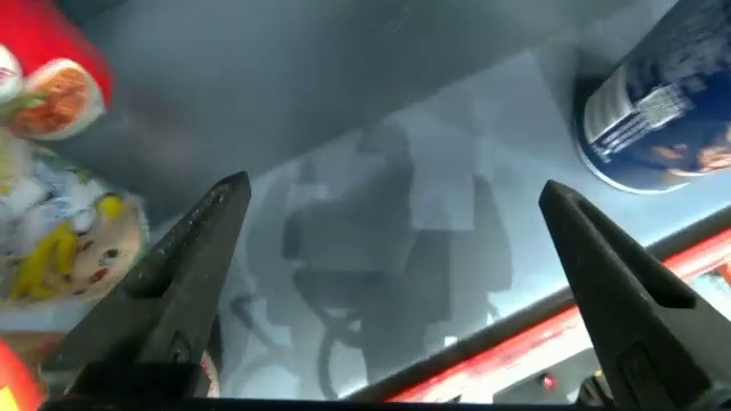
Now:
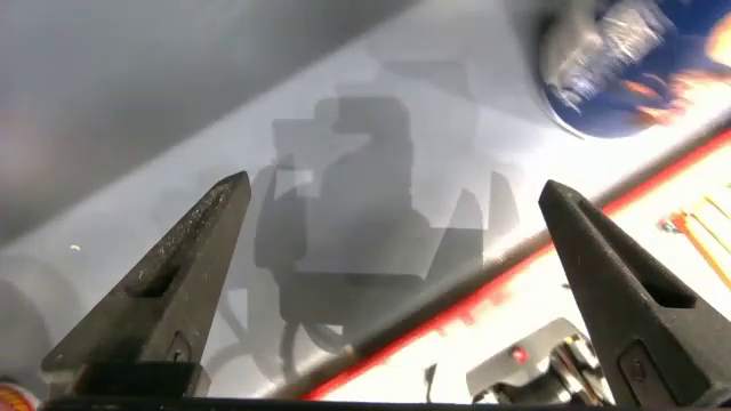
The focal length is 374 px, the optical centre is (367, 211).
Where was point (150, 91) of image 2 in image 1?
[310, 96]
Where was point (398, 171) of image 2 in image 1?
[531, 182]
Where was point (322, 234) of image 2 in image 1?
[463, 231]
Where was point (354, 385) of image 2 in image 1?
[488, 365]
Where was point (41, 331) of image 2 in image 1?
hidden
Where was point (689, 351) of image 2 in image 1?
on the gripper
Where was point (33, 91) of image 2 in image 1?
[206, 88]
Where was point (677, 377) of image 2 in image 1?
on the gripper
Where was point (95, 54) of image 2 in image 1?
[261, 60]
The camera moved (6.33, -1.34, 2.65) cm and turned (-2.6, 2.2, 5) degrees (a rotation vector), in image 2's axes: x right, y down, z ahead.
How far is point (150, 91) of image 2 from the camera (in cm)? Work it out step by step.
Same point in image 1: (310, 96)
Lens distortion: small
With the camera's turn undone = (310, 96) rotated by (2.6, -2.2, -5) degrees = (283, 82)
Parallax in x = 283 − 150 = 133 px
Pixels from centre = 283 − 367 = -84 px
Depth = (focal length × move right − pixels from centre × move ahead) ÷ parallax = (374 × 6.33 − (-84) × 2.65) ÷ 133 = (2367.42 − (-222.6)) ÷ 133 = 2590.02 ÷ 133 = 19.5 cm
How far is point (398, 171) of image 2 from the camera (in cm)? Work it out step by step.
Same point in image 1: (531, 182)
Lens distortion: small
With the camera's turn undone = (531, 182) rotated by (2.6, -2.2, -5) degrees = (511, 152)
Parallax in x = 511 − 398 = 113 px
Pixels from centre = 511 − 367 = 144 px
Depth = (focal length × move right − pixels from centre × move ahead) ÷ parallax = (374 × 6.33 − 144 × 2.65) ÷ 113 = (2367.42 − 381.6) ÷ 113 = 1985.82 ÷ 113 = 17.6 cm
